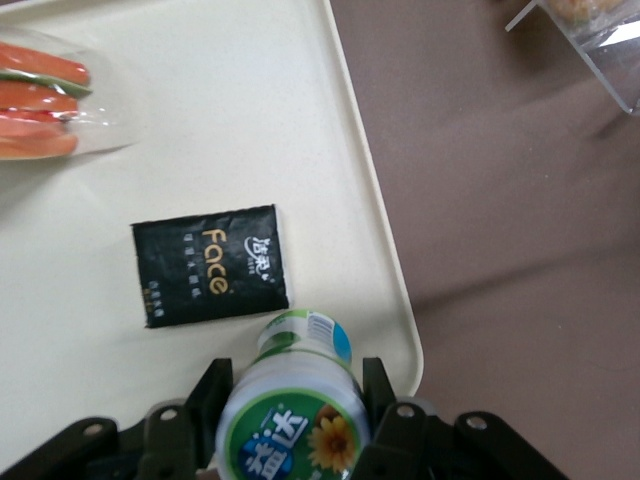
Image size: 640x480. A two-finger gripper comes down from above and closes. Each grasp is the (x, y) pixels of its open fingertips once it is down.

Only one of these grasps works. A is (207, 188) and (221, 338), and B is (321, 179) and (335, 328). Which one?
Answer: A

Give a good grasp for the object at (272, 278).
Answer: [[210, 195], [230, 331]]

